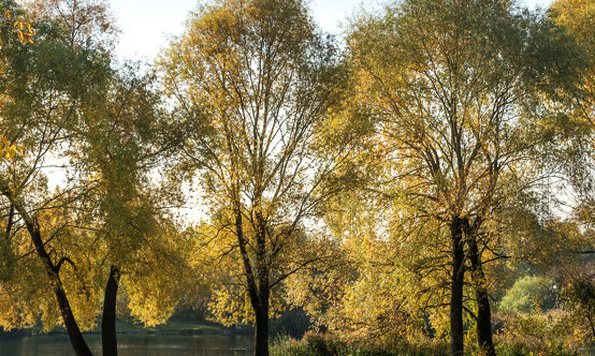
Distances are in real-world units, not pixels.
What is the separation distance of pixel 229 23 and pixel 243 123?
3623mm

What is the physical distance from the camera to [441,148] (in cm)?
2512

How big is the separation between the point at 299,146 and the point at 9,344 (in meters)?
48.5

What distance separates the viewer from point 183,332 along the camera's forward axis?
80679mm

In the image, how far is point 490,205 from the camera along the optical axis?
2293cm

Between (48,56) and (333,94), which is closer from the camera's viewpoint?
(48,56)

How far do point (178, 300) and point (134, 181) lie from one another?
6.69 meters

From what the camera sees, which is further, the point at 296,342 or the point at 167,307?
the point at 296,342

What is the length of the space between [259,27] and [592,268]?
17.8m

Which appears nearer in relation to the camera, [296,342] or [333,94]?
[333,94]

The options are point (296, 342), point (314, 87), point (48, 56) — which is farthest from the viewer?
point (296, 342)

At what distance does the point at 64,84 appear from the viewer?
21.3m

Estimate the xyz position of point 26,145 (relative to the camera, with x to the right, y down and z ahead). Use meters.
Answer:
(-7.90, -0.95, 21.13)

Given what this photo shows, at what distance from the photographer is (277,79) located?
1005 inches

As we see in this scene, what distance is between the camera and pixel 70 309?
24.0 metres

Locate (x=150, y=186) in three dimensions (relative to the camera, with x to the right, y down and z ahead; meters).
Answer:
(-4.81, 0.27, 23.54)

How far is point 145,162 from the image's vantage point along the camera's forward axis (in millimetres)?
23040

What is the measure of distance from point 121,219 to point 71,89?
433cm

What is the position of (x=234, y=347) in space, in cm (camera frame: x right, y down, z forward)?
(-481, 1330, 5461)

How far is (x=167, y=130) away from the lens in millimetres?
23608

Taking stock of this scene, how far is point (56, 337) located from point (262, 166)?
2304 inches

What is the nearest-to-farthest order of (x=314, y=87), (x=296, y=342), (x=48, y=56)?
1. (x=48, y=56)
2. (x=314, y=87)
3. (x=296, y=342)

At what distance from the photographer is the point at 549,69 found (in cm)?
2246
